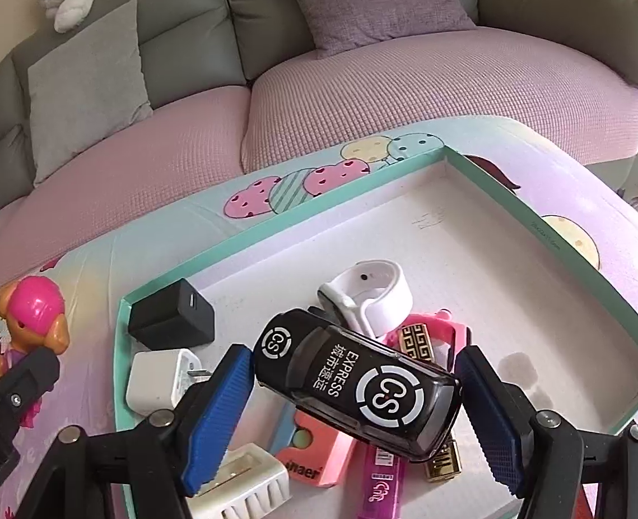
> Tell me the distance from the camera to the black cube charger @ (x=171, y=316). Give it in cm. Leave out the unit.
19.8
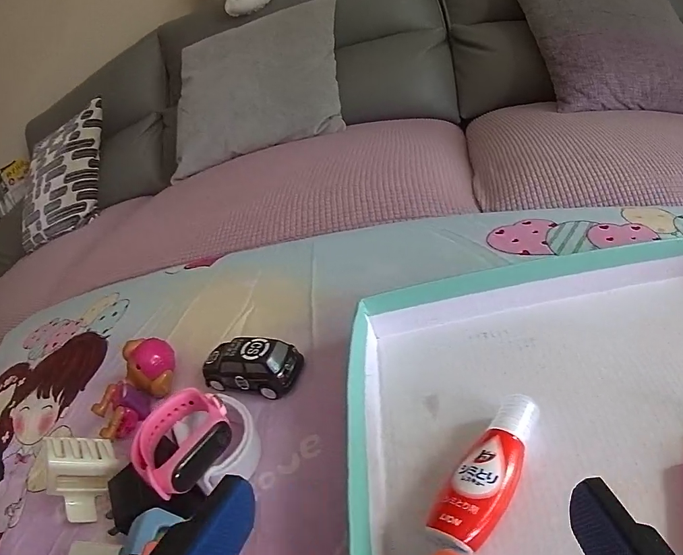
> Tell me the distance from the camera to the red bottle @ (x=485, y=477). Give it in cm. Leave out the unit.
13.7
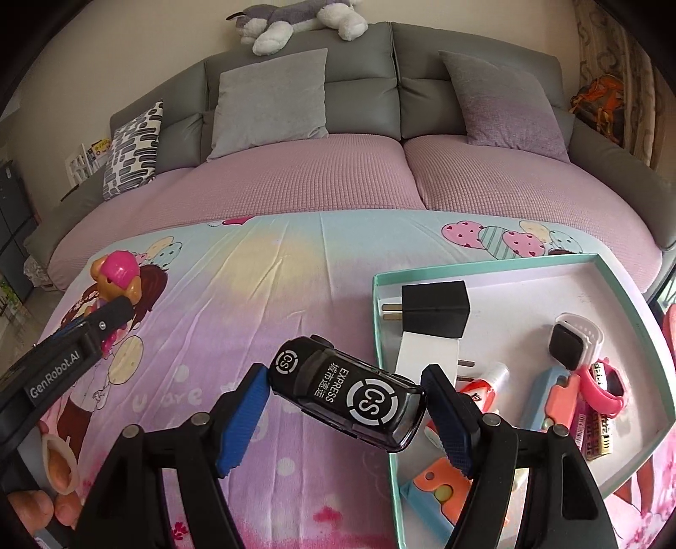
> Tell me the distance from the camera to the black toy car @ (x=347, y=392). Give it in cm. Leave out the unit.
9.5
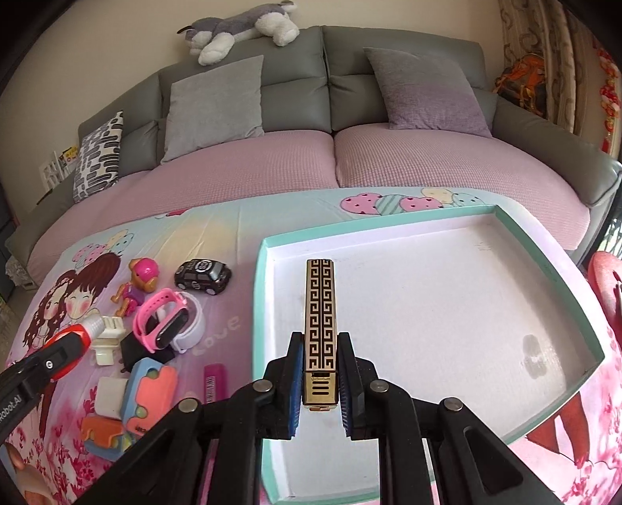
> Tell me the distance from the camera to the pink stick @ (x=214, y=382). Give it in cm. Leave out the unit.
15.8
